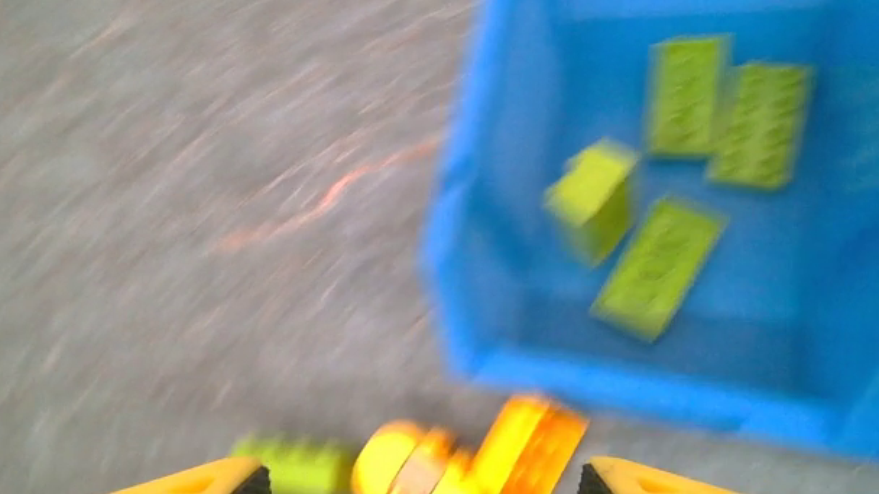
- If the blue bin at [768, 353] were pushed to the right in the image, would it end up nearer the photo's centre?
- no
- Pulling the green lego at [758, 148] to centre it in the picture: is the trailing edge its left or right side?
- right
